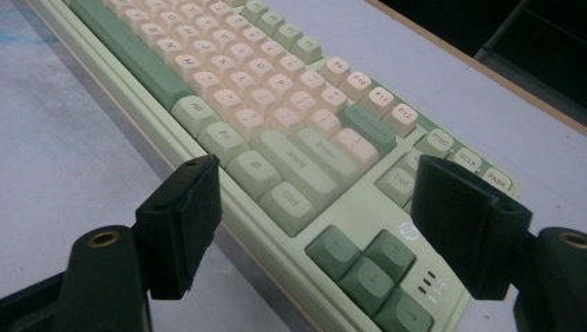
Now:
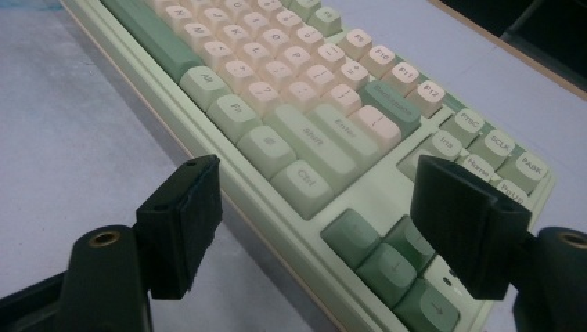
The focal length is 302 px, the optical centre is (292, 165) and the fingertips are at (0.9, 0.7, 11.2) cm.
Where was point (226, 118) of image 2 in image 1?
[215, 144]
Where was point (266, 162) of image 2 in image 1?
[254, 184]
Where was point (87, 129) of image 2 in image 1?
[84, 156]
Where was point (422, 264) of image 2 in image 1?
[399, 275]
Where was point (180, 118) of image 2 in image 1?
[172, 144]
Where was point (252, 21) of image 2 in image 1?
[238, 51]
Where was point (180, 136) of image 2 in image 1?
[172, 160]
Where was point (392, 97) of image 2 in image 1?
[369, 120]
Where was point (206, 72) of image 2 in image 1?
[196, 101]
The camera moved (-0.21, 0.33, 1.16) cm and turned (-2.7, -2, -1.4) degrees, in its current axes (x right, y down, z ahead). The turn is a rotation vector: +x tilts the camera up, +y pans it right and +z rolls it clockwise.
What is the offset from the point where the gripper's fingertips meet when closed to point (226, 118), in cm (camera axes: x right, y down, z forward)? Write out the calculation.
Match in image 1: (215, 144)
Lens distortion: small
Corrected for the turn = (215, 144) rotated by (2.7, 2, 1.4) degrees = (227, 128)
Disparity in y = 128 − 118 = 10 px
Pixels from centre = 128 − 165 = -37 px
Depth = (focal length × move down − pixels from centre × move ahead) / disparity = (302 × 0.33 − (-37) × 1.16) / 10 = (99.66 − (-42.92)) / 10 = 142.58 / 10 = 14.3 cm
Right of the camera = (x − centre x) × depth / focal length = (226 − 292) × 14.3 / 302 = -3.1 cm
Down from the camera = (y − centre y) × depth / focal length = (118 − 165) × 14.3 / 302 = -2.2 cm
From the fingertips = (right, down, depth) − fingertips = (-3.1, -2.2, 14.3) − (0.9, 0.7, 11.2) = (-4.0, -2.9, 3.1) cm
Would closing now pinch that exact spot? no
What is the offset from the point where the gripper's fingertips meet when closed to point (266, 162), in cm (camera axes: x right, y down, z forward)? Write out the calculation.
Match in image 1: (254, 184)
Lens distortion: small
Corrected for the turn = (254, 184) rotated by (2.7, 2, 1.4) degrees = (264, 169)
Disparity in y = 169 − 162 = 7 px, too small to triangulate
Estimated depth ≈ 12.9 cm
Right of the camera = (x − centre x) × depth / focal length = (266 − 292) × 12.9 / 302 = -1.1 cm
Down from the camera = (y − centre y) × depth / focal length = (162 − 165) × 12.9 / 302 = -0.1 cm
From the fingertips = (right, down, depth) − fingertips = (-1.1, -0.1, 12.9) − (0.9, 0.7, 11.2) = (-2.0, -0.8, 1.7) cm
Would closing now pinch that exact spot? no
